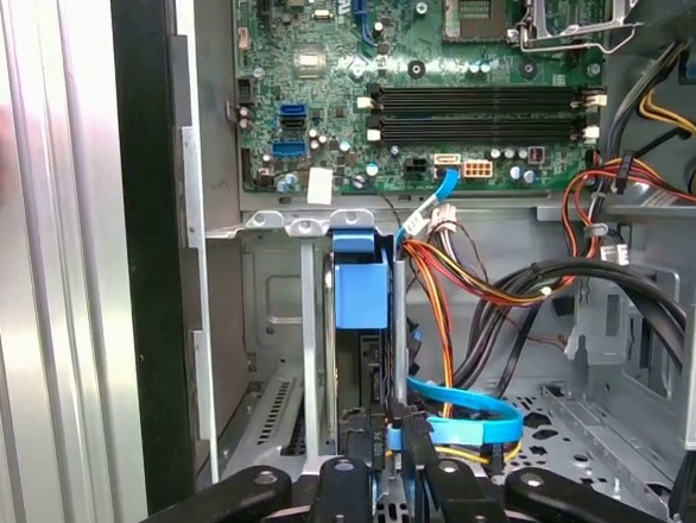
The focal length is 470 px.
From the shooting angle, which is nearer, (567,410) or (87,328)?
(567,410)

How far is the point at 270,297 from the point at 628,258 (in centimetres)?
24.8

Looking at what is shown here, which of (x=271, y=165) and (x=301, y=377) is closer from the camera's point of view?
(x=271, y=165)

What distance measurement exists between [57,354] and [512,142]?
1.241ft

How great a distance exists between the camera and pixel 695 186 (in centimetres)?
30.9

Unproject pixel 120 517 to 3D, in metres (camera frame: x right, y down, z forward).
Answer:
(-0.188, 0.212, 0.387)

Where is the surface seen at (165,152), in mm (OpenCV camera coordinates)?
(-67, -40, 172)

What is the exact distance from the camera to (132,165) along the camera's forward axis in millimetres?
173

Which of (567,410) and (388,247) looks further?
(567,410)

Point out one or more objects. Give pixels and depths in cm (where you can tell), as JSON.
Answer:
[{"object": "disk", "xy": [364, 295], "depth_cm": 19.4}, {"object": "flat blue cable", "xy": [474, 422]}, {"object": "motherboard", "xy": [333, 89], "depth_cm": 32.6}]

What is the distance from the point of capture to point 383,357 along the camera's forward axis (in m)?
0.204

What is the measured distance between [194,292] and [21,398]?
0.289 m

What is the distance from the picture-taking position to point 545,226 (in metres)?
0.346

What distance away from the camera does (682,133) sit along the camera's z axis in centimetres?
33.1

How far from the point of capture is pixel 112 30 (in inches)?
6.55

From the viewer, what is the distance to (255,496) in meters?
0.101

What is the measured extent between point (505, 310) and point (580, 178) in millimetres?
104

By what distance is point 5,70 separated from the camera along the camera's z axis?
13.49 inches
